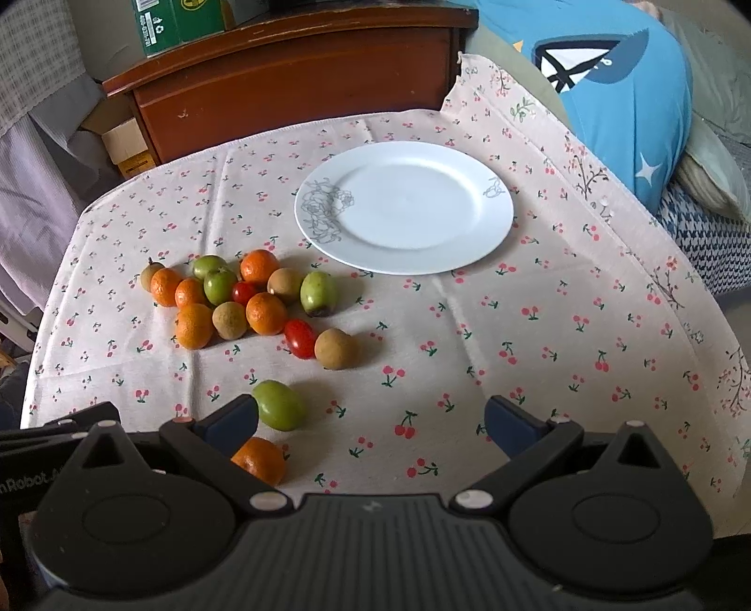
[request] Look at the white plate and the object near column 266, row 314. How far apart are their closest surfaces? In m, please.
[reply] 0.06 meters
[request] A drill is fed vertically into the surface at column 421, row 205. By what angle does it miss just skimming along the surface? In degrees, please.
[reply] 88 degrees
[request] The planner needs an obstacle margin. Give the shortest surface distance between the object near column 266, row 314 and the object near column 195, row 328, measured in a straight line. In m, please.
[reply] 0.03 meters
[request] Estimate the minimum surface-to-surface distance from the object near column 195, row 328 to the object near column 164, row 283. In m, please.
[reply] 0.03 meters
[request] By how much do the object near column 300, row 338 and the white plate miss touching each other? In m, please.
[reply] 0.06 meters
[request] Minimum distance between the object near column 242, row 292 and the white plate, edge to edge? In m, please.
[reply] 0.06 meters
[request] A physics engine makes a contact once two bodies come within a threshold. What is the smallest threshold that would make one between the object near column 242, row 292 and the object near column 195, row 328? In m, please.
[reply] 0.02 meters
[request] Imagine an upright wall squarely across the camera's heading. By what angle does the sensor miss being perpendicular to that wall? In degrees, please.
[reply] 35 degrees
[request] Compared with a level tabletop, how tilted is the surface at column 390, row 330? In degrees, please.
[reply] 0 degrees
